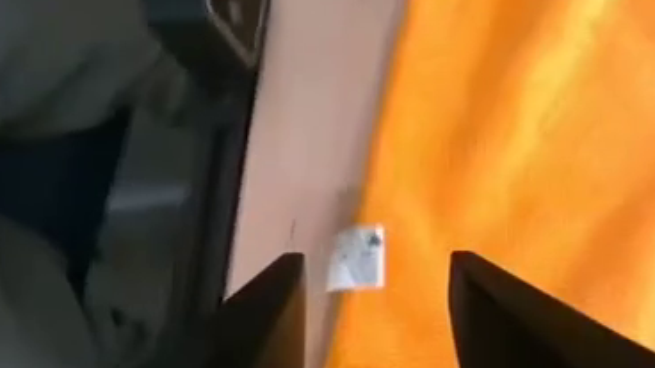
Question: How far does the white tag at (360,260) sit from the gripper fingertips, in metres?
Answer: About 0.09 metres

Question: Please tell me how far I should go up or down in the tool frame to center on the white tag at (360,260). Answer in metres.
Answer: Down by 0.04 metres

